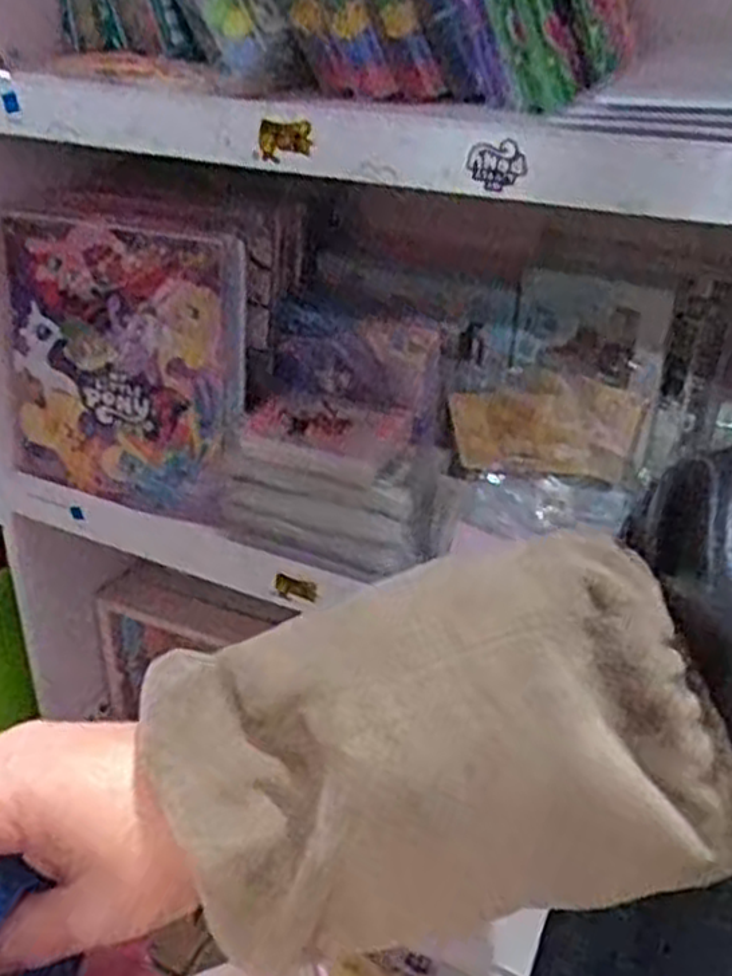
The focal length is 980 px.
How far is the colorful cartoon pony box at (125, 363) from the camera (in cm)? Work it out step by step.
Edges: (125, 225), (125, 505)
Physical size ≈ 19.0 cm
Apparent size = 505 - 225 = 280 px
Distance = focal length × physical size / apparent size = 980 × 19.0 / 280 = 66.5 cm
